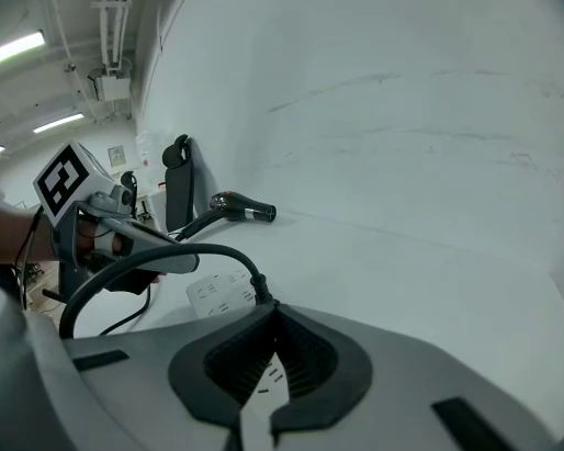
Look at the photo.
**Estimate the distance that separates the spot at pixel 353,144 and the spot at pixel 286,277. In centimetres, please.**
about 29.3 cm

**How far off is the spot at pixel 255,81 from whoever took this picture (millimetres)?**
about 410 mm

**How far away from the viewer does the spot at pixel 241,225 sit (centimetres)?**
about 46.3 cm

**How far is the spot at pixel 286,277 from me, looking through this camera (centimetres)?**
about 24.6 cm

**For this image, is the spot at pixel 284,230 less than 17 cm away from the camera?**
no

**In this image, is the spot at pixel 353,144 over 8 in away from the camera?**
yes

